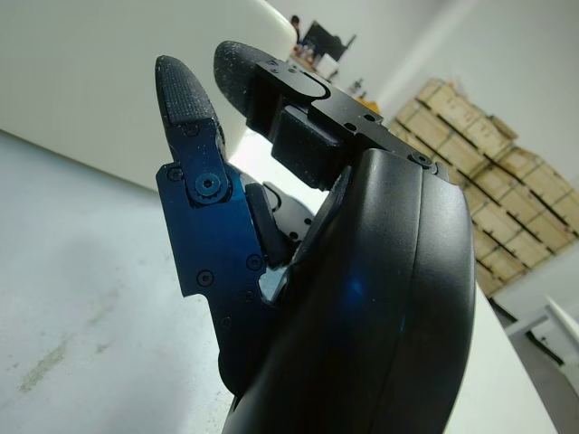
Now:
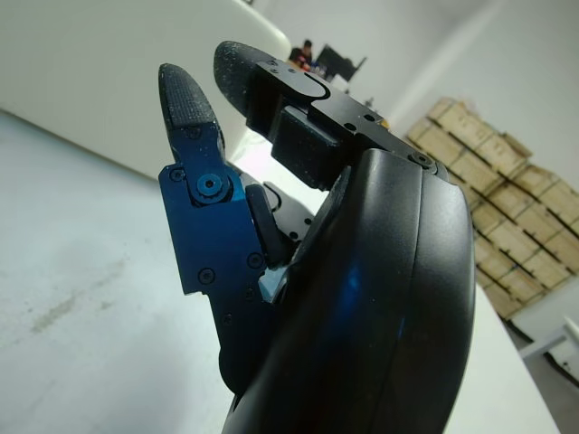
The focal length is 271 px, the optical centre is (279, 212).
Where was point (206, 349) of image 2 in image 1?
[215, 384]
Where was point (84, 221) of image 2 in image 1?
[69, 246]
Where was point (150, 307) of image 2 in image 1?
[151, 343]
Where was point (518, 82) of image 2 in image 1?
[507, 64]
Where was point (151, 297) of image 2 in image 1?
[151, 331]
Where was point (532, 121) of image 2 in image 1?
[519, 103]
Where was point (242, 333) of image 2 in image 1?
on the gripper
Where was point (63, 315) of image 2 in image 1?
[54, 365]
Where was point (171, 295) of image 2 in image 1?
[173, 325]
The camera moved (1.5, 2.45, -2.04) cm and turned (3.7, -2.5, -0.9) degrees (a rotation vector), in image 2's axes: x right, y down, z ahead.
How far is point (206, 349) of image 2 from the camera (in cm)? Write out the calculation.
In image 1: (215, 384)
Lens distortion: small
With the camera's turn undone = (215, 384) rotated by (-3.7, 2.5, 0.9) degrees = (222, 407)
Disparity in y = 407 − 349 = 58 px
Pixels from centre = 407 − 212 = 195 px
Depth = (focal length × move down − pixels from centre × move ahead) ÷ disparity = (271 × 2.45 − 195 × (-2.04)) ÷ 58 = (663.95 − (-397.8)) ÷ 58 = 1061.75 ÷ 58 = 18.3 cm
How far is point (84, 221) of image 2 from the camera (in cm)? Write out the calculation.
In image 1: (69, 246)
Lens distortion: small
With the camera's turn undone = (69, 246) rotated by (-3.7, 2.5, 0.9) degrees = (85, 259)
Disparity in y = 259 − 221 = 38 px
Pixels from centre = 259 − 212 = 47 px
Depth = (focal length × move down − pixels from centre × move ahead) ÷ disparity = (271 × 2.45 − 47 × (-2.04)) ÷ 38 = (663.95 − (-95.88)) ÷ 38 = 759.83 ÷ 38 = 20.0 cm
